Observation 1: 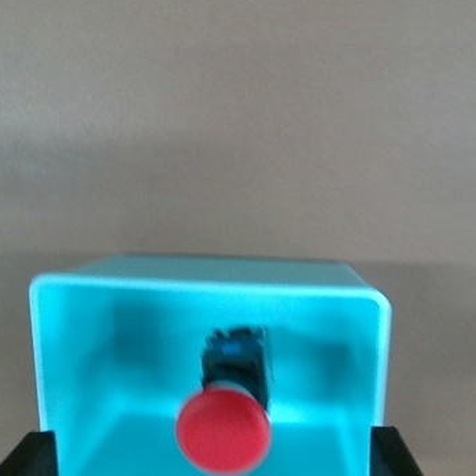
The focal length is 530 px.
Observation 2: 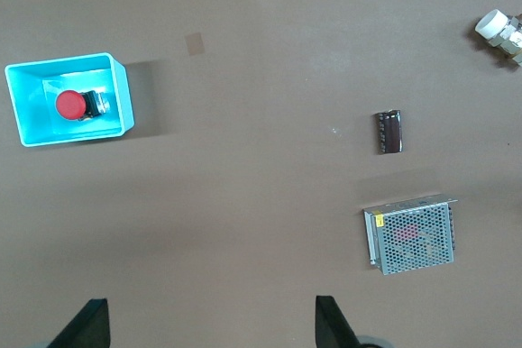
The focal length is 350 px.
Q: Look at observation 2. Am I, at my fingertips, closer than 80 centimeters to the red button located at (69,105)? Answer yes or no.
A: Yes
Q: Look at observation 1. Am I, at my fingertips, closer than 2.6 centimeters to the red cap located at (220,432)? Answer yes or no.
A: No
